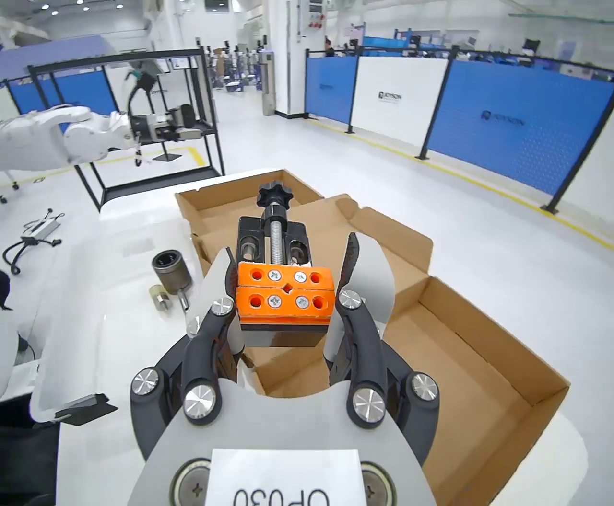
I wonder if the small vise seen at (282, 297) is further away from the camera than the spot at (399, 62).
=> no
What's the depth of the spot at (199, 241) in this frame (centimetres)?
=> The spot at (199, 241) sits about 42.4 cm away.
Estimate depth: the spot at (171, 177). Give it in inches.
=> About 64.1 in.
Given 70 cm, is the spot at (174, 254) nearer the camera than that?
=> yes
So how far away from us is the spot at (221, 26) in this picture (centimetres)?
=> It's 464.5 cm away.
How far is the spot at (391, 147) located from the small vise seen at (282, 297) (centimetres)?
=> Close to 360.0 cm.
